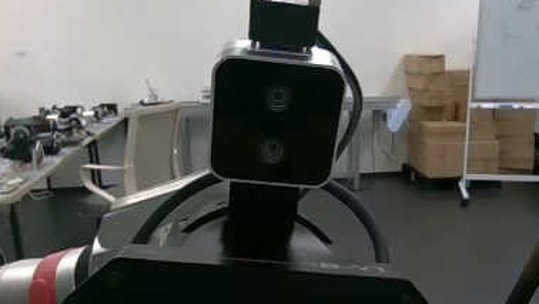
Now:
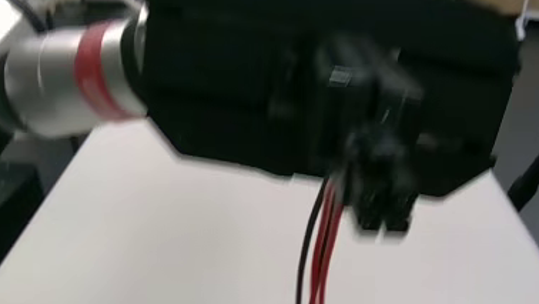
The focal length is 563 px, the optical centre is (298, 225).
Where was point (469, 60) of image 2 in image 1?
out of view
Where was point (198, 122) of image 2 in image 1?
out of view
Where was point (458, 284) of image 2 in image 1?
out of view
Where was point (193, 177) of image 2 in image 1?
out of view
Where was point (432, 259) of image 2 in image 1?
out of view
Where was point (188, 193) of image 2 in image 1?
out of view
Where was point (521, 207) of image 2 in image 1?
out of view
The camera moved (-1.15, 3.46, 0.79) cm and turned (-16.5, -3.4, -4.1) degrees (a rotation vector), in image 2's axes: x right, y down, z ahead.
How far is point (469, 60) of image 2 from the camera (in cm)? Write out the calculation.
In image 1: out of view, so can't triangulate
Estimated depth ≈ 16.9 cm
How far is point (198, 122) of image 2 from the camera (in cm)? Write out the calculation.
In image 1: out of view, so can't triangulate
Estimated depth ≈ 17.1 cm
